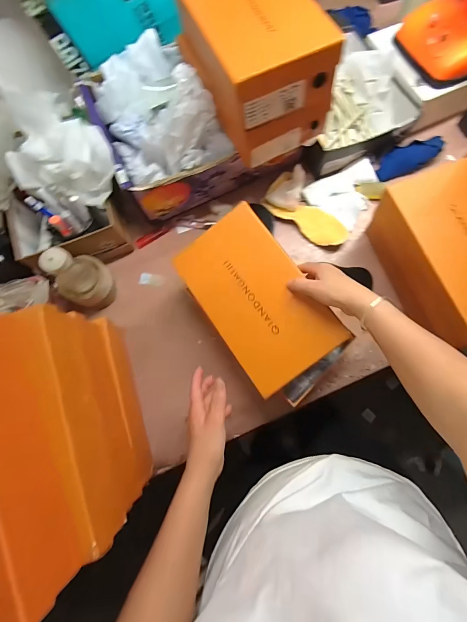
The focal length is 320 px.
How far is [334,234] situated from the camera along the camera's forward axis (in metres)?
0.680

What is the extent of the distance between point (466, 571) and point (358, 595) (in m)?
0.193

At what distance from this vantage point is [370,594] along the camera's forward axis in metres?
0.217

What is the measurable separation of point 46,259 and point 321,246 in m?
0.522

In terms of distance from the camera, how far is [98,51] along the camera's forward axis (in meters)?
0.628

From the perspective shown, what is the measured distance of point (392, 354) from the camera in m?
0.382

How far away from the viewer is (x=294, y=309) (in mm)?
515

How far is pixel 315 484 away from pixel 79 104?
815 millimetres

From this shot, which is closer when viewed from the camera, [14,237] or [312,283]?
[312,283]

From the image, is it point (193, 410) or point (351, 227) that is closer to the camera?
point (193, 410)

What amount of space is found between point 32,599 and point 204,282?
38.9cm

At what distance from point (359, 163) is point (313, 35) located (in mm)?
340

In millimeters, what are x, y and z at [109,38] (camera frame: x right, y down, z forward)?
(-250, -562, 614)

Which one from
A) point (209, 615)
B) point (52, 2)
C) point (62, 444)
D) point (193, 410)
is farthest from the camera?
point (52, 2)

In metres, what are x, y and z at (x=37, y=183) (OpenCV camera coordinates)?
(-0.359, -0.241, 0.592)

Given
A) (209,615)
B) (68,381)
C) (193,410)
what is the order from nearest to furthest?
(209,615) → (68,381) → (193,410)

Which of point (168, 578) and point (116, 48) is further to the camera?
point (116, 48)

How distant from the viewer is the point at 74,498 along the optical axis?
35.8 centimetres

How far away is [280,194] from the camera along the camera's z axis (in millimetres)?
693

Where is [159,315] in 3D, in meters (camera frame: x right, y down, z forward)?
(-0.144, 0.002, 0.655)

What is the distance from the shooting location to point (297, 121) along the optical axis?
1.686 ft

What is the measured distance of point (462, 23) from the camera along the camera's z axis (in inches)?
22.30

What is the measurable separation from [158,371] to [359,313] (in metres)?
0.408
